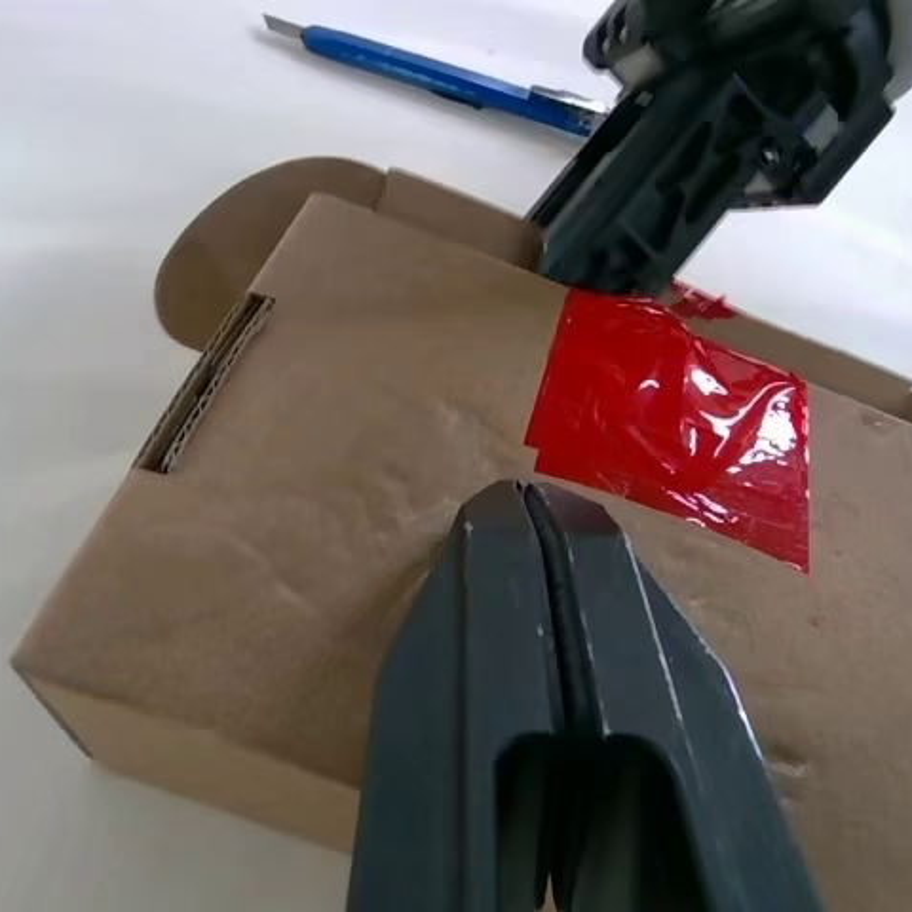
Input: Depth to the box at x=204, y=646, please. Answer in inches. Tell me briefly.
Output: The scene depth at the box at x=204, y=646 is 3.3 inches.
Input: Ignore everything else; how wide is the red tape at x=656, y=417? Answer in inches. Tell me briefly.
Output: Width-wise, the red tape at x=656, y=417 comes in at 1.8 inches.
